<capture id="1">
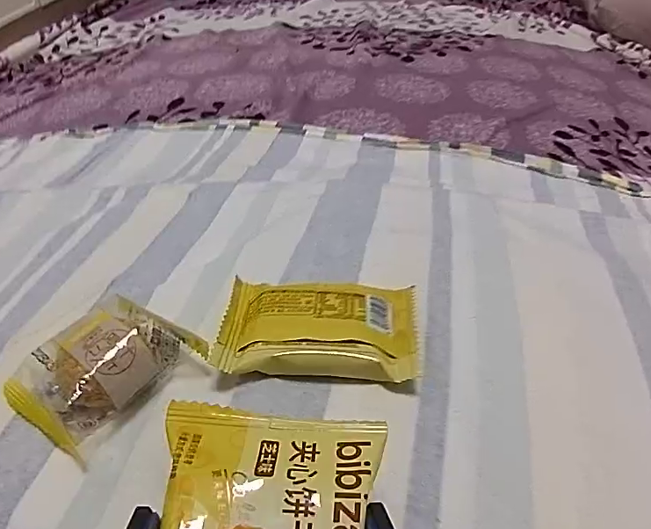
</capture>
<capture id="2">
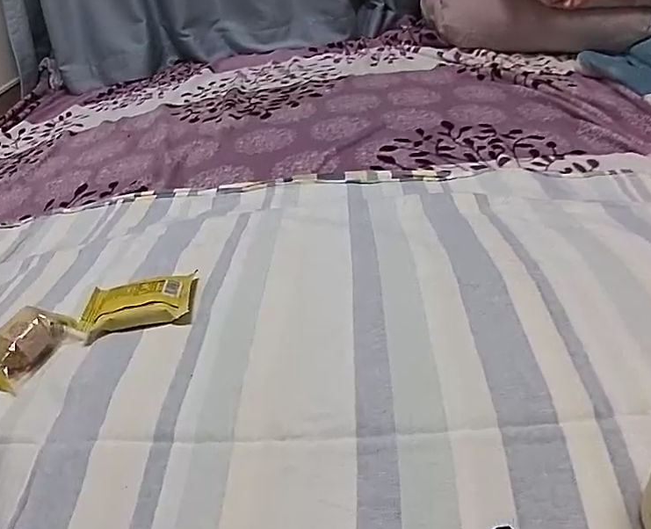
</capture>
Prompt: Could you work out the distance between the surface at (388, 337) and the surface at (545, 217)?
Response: 8.4 inches.

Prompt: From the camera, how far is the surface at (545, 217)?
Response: 16.5 inches.

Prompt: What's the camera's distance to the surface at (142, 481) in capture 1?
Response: 6.2 inches.

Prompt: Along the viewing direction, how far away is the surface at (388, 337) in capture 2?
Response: 11.3 inches.

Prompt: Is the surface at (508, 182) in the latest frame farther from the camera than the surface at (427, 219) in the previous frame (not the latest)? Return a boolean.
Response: True

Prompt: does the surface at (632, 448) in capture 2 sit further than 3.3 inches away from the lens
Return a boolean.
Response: True

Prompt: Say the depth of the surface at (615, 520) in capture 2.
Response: 6.9 inches.

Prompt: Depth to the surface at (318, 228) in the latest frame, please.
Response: 16.8 inches.

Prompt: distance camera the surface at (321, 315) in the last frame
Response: 12.4 inches.

